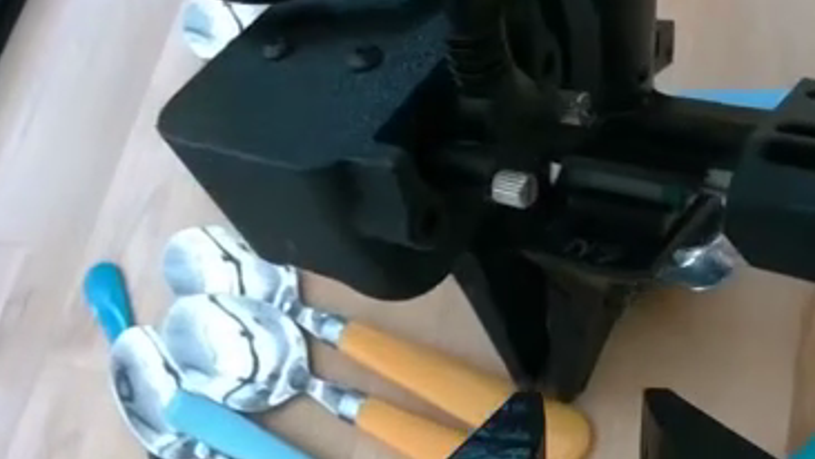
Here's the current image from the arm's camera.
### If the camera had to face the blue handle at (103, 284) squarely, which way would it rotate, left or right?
Left.

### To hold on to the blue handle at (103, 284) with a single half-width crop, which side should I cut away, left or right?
Right.

